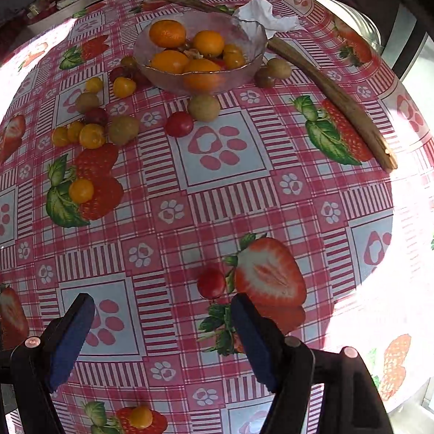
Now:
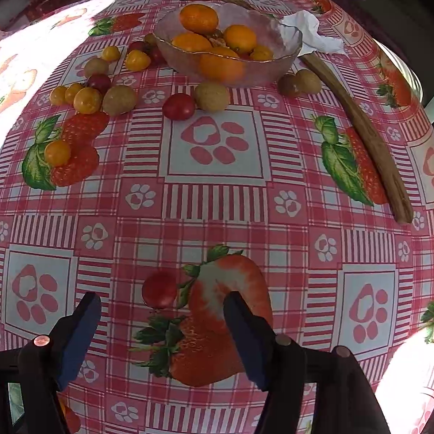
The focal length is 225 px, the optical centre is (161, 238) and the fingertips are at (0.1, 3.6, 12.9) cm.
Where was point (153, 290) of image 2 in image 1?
[206, 285]
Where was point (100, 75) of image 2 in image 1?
[94, 108]
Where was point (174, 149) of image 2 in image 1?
[186, 162]
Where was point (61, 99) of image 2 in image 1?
[64, 139]
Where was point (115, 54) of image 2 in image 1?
[98, 84]
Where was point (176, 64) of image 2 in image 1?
[162, 84]
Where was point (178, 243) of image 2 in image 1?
[214, 241]
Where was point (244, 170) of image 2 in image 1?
[249, 166]
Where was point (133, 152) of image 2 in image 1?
[151, 174]
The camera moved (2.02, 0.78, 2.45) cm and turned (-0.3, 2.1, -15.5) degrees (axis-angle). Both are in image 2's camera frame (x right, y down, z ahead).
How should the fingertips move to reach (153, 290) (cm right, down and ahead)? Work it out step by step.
In image 1: (206, 285)
Lens distortion: small
Corrected for the turn = (206, 285) rotated by (0.3, -2.1, 15.5) degrees = (184, 293)
Shift in x = 184 - 153 = 31 px
Pixels from centre = 184 - 161 = 23 px
Depth = (focal length × move right - pixels from centre × move ahead) / shift = (225 × 2.02 - 23 × 2.45) / 31 = (454.5 - 56.35) / 31 = 398.15 / 31 = 12.8 cm
Right of the camera = (x - centre x) × depth / focal length = (153 - 161) × 12.8 / 225 = -0.5 cm
Down from the camera = (y - centre y) × depth / focal length = (290 - 238) × 12.8 / 225 = 3.0 cm
From the fingertips = (right, down, depth) - fingertips = (-0.5, 3.0, 12.8) - (0.1, 3.6, 12.9) = (-0.6, -0.6, -0.1) cm
Between the fingers? yes
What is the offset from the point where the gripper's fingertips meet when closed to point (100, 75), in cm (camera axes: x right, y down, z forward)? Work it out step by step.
In image 1: (94, 108)
Lens distortion: too large to triangulate
Estimated depth ≈ 15.7 cm
Right of the camera ≈ -5.5 cm
Down from the camera ≈ -14.7 cm
From the fingertips = (right, down, depth) - fingertips = (-5.5, -14.7, 15.7) - (0.1, 3.6, 12.9) = (-5.6, -18.3, 2.8) cm
Between the fingers? no
